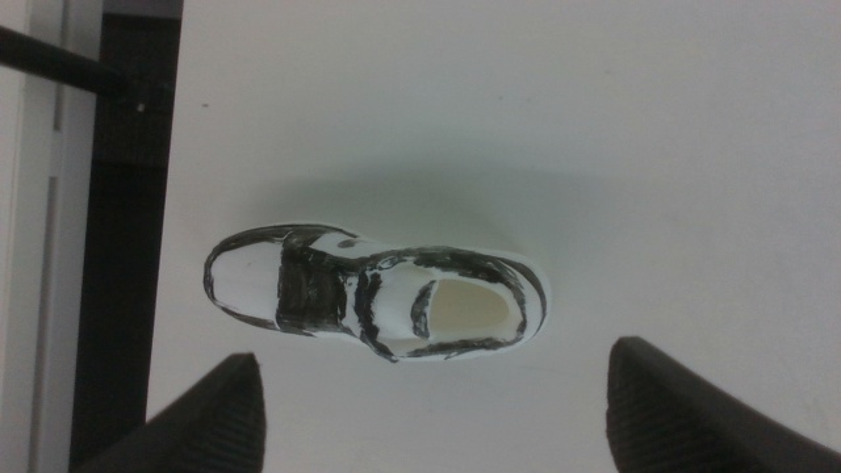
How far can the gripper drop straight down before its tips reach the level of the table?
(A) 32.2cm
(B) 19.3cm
(B) 19.3cm
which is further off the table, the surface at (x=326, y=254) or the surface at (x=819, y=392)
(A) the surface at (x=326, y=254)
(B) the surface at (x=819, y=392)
(A) the surface at (x=326, y=254)
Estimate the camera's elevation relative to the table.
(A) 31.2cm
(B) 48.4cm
(A) 31.2cm
